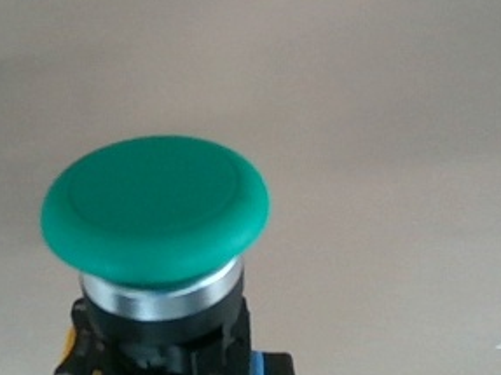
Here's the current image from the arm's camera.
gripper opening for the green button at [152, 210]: 3.8 centimetres
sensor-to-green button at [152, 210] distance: 11.1 centimetres
